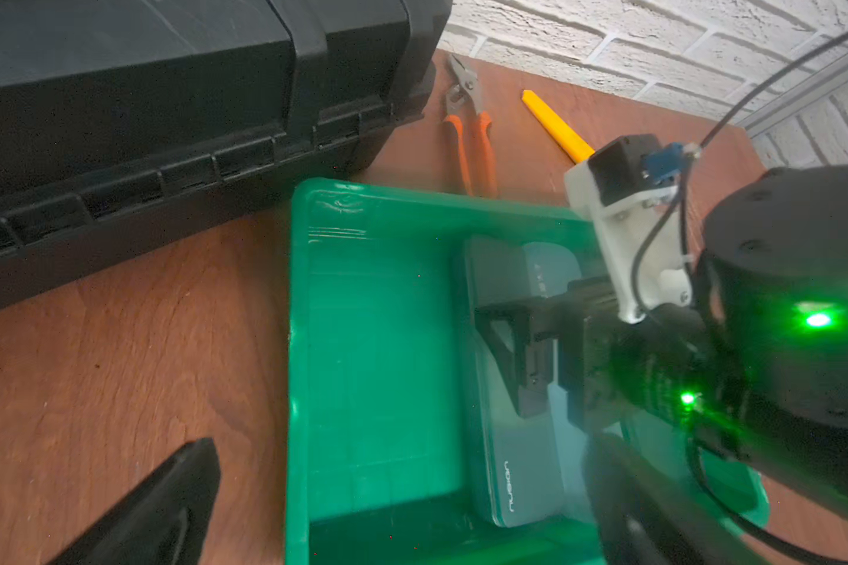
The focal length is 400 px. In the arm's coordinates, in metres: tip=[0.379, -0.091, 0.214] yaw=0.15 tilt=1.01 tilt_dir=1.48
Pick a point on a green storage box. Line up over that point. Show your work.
Green storage box: at (380, 506)
Where the gripper would land: (310, 452)
Gap right in the picture ~ 0.057 m
Gap up in the picture ~ -0.029 m
Picture right, in the arm's axes = (cos(yaw), sin(yaw)) = (cos(0.15), sin(0.15)) = (0.989, 0.149)
Picture up, in the arm's axes = (-sin(yaw), cos(yaw)) = (-0.149, 0.989)
Move = gap right * picture right + gap up * picture up = 0.057 * (0.989, 0.149) + (-0.029) * (-0.149, 0.989) = (0.061, -0.020) m
New position = tip + move = (0.379, -0.091) + (0.061, -0.020) = (0.440, -0.111) m
Distance to move = sqrt(0.061**2 + (-0.020)**2) = 0.064 m
Lined up before the move (within 0.02 m)? 0.064 >= 0.02, so no
